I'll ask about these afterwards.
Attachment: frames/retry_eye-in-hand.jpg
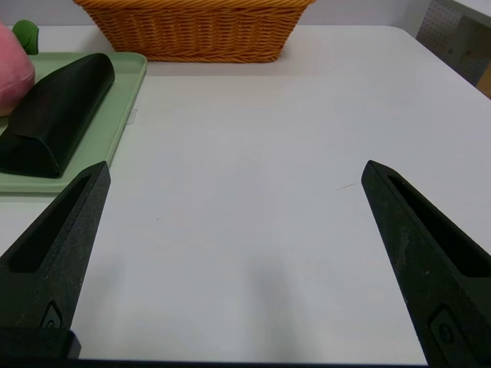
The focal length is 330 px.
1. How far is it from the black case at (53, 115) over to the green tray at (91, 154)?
4.4 centimeters
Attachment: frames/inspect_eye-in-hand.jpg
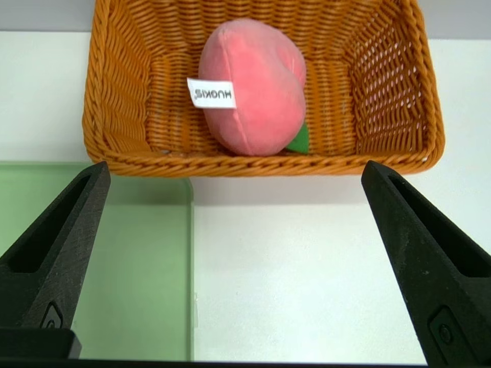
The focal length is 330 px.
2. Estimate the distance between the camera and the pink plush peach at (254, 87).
24.7 centimeters
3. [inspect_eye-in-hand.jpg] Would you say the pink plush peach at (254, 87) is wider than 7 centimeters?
yes
